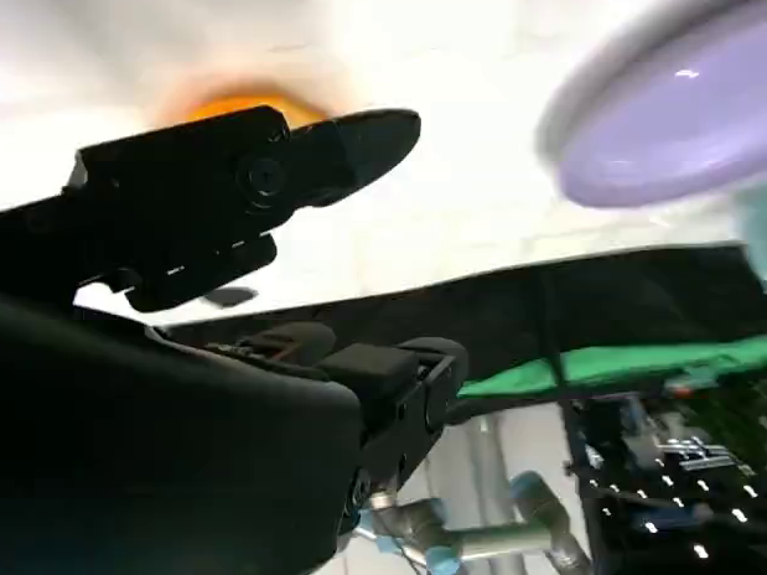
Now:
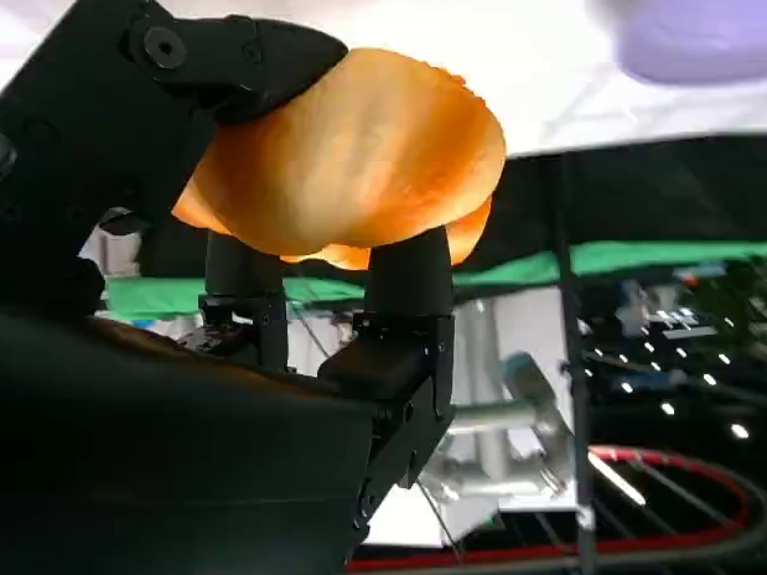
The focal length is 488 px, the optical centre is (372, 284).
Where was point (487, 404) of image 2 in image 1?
[499, 526]
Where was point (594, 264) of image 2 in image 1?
[586, 371]
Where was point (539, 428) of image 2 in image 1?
[558, 558]
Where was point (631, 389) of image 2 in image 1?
[655, 529]
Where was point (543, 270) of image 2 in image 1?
[539, 378]
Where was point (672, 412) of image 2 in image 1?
[705, 555]
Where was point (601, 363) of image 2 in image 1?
[619, 500]
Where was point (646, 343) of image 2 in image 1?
[664, 477]
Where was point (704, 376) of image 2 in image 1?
[732, 511]
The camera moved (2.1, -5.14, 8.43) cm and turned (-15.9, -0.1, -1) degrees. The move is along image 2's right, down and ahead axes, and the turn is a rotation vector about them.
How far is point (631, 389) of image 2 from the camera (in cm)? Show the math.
Same point in image 1: (655, 529)
Lens distortion: small
With the camera's turn undone = (655, 529) rotated by (15.9, 0.1, 1) degrees = (627, 381)
Disparity in y = 381 - 389 = -8 px, too small to triangulate
Depth ≈ 491.0 cm
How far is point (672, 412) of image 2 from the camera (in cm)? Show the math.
Same point in image 1: (705, 555)
Lens distortion: small
With the camera's turn undone = (705, 555) rotated by (15.9, 0.1, 1) degrees = (668, 403)
Disparity in y = 403 - 412 = -9 px, too small to triangulate
Depth ≈ 479.4 cm
